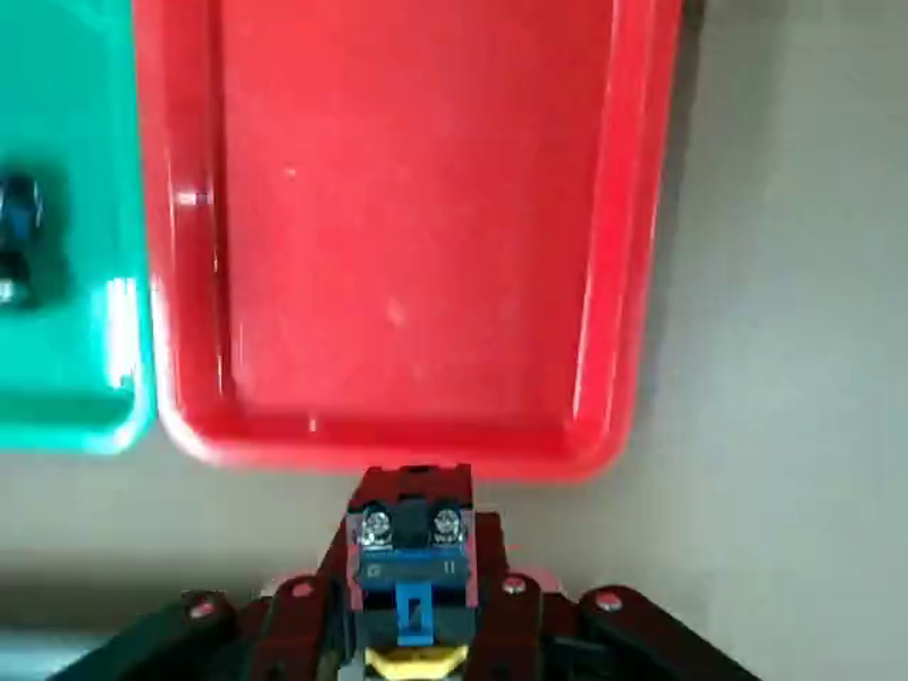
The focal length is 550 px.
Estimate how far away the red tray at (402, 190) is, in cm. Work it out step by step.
Physical size: about 26.0 cm
Edge pixels: (151, 239), (650, 239)
Apparent size = 650 - 151 = 499 px
Distance from the camera = focal length * physical size / apparent size = 550 * 26.0 / 499 = 28.7 cm
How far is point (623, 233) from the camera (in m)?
0.287
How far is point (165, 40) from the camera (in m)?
0.270
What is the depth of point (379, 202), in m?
0.307
